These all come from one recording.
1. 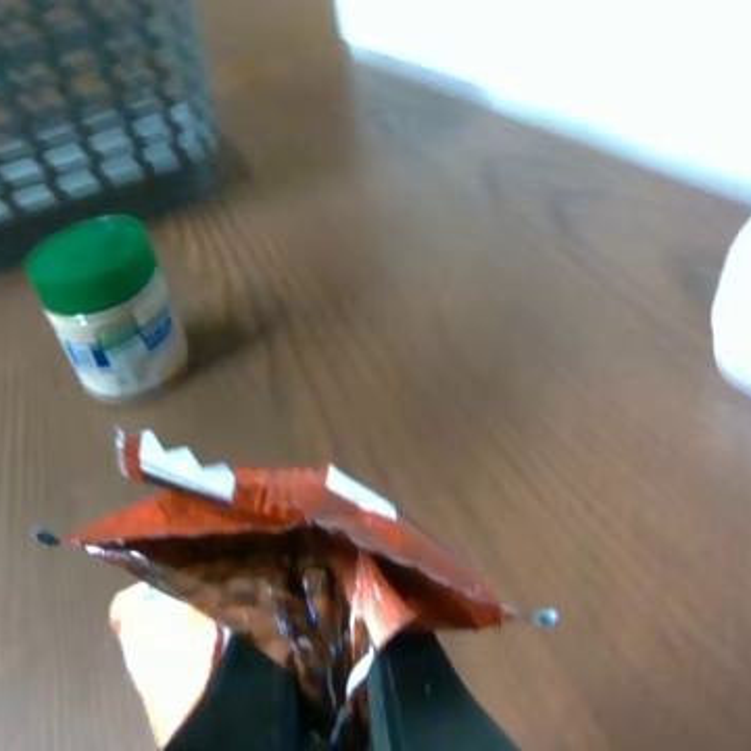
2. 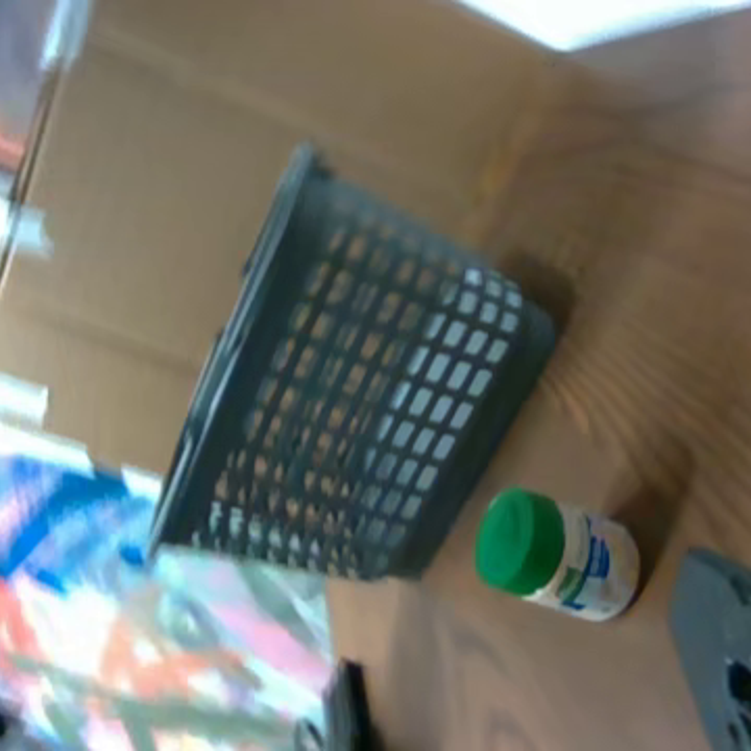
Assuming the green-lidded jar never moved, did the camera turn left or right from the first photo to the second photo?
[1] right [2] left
2
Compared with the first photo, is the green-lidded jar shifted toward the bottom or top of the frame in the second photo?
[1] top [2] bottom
2
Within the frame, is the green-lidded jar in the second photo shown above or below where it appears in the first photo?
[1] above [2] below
2
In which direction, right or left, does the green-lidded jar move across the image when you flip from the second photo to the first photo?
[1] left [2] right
1
